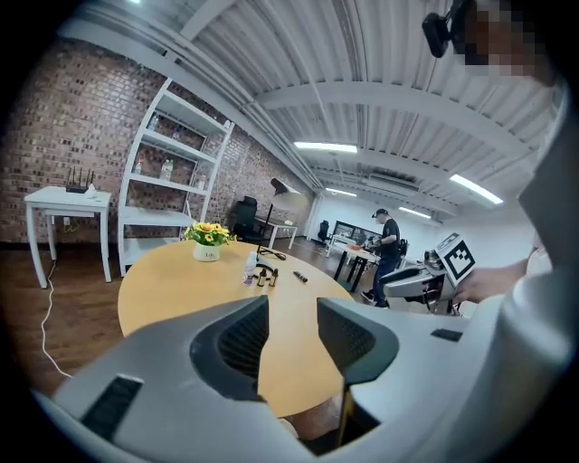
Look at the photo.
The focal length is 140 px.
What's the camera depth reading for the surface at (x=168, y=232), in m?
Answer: 1.71
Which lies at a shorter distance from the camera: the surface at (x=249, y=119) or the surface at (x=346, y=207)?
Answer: surface at (x=249, y=119)
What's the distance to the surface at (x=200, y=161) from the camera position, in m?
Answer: 1.78
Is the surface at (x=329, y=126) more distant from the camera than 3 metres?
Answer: No
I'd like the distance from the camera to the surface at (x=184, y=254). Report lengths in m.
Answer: 0.55
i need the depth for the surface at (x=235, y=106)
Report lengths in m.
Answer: 1.91
